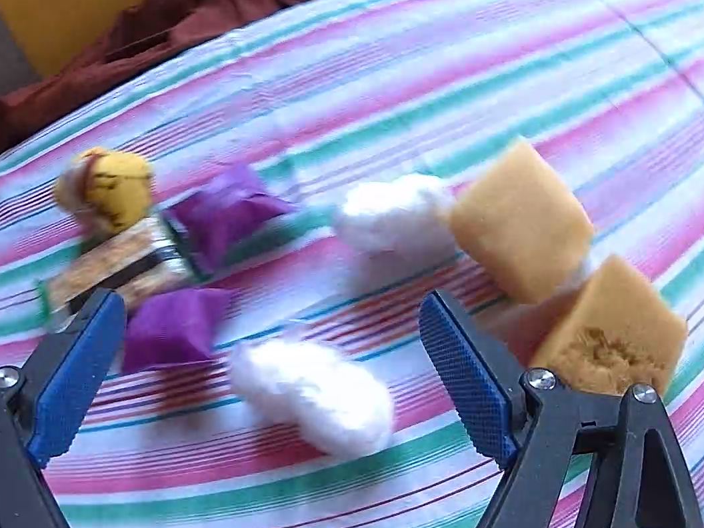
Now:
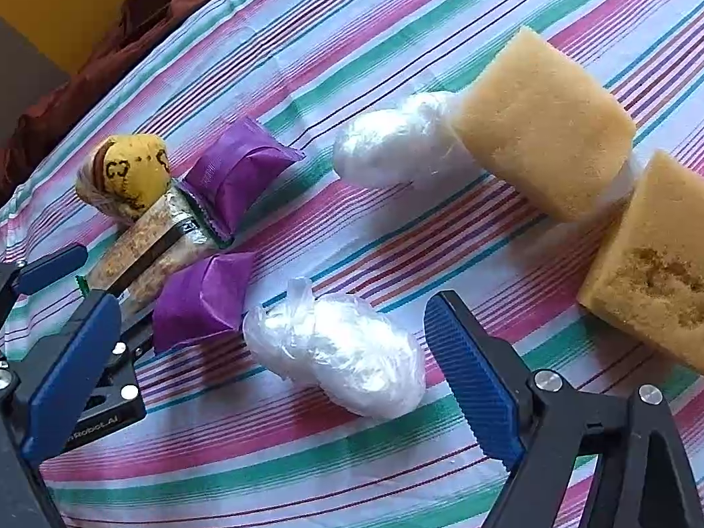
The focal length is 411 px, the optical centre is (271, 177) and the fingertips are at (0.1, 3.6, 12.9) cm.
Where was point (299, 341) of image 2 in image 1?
[286, 377]
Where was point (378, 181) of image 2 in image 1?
[372, 246]
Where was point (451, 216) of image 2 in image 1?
[424, 286]
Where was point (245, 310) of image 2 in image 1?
[218, 343]
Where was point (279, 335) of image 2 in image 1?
[266, 370]
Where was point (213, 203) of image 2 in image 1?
[200, 237]
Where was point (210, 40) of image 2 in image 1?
[210, 78]
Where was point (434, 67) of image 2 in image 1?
[425, 153]
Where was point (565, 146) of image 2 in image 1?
[538, 240]
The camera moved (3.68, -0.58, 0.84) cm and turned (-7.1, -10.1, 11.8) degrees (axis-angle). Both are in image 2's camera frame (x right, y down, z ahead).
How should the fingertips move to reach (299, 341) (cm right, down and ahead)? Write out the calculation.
Same point in image 1: (286, 377)
Lens distortion: large, but it mostly cancels out here
Without the rotation = (286, 377) rotated by (7.1, 10.1, -11.8) degrees = (392, 308)
Disparity in x = 392 - 299 = 93 px
Pixels from centre = 392 - 271 = 121 px
Depth = (focal length * move right - pixels from centre * move ahead) / disparity = (411 * 3.68 - 121 * 0.84) / 93 = (1512.48 - 101.64) / 93 = 1410.84 / 93 = 15.2 cm
Right of the camera ≈ 1.1 cm
Down from the camera ≈ 6.4 cm
Offset = (right, down, depth) - fingertips = (1.1, 6.4, 15.2) - (0.1, 3.6, 12.9) = (1.0, 2.8, 2.3) cm
Between the fingers? no
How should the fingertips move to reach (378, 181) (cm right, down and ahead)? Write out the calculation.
Same point in image 1: (372, 246)
Lens distortion: small
Without the rotation = (372, 246) rotated by (7.1, 10.1, -11.8) degrees = (459, 166)
Disparity in x = 459 - 378 = 81 px
Pixels from centre = 459 - 271 = 188 px
Depth = (focal length * move right - pixels from centre * move ahead) / disparity = (411 * 3.68 - 188 * 0.84) / 81 = (1512.48 - 157.92) / 81 = 1354.56 / 81 = 16.7 cm
Right of the camera = (x - centre x) * depth / focal length = (378 - 271) * 16.7 / 411 = 4.3 cm
Down from the camera = (y - centre y) * depth / focal length = (181 - 177) * 16.7 / 411 = 0.2 cm
Offset = (right, down, depth) - fingertips = (4.3, 0.2, 16.7) - (0.1, 3.6, 12.9) = (4.2, -3.4, 3.8) cm
Between the fingers? no
